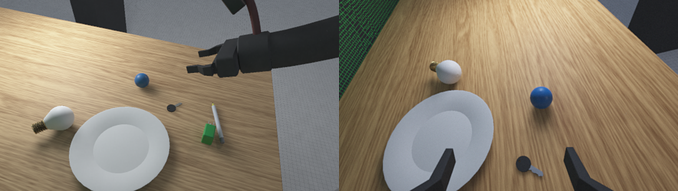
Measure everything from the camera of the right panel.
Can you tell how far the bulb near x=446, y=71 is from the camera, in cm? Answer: 38
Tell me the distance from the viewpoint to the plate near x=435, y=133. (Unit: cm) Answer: 34
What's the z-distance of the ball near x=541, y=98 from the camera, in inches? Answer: 12
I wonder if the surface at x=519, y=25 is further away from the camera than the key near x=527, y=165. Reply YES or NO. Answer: YES
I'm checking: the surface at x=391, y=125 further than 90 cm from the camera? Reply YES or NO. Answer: NO
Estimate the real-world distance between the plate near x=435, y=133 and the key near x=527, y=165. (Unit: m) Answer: 0.19
